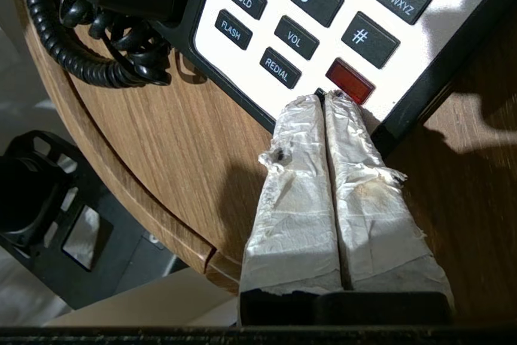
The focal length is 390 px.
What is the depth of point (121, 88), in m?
0.207
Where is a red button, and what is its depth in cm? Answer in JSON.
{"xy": [349, 80], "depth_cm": 12.2}
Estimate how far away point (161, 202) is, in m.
0.232
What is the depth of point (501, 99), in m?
0.132
